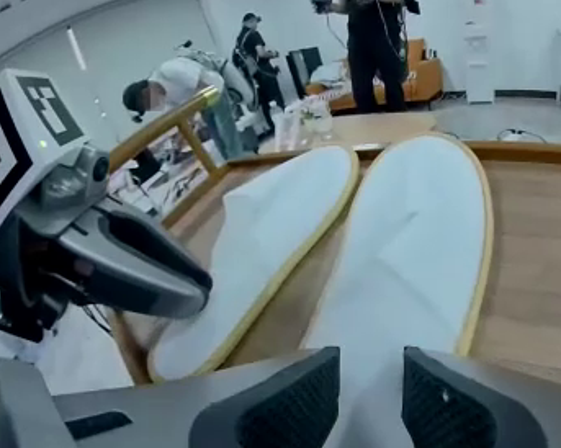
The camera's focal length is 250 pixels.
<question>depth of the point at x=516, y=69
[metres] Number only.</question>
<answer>1.537</answer>
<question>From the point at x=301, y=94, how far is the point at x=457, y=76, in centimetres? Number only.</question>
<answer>206.8</answer>
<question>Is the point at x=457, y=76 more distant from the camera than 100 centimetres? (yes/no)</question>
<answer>Yes.</answer>
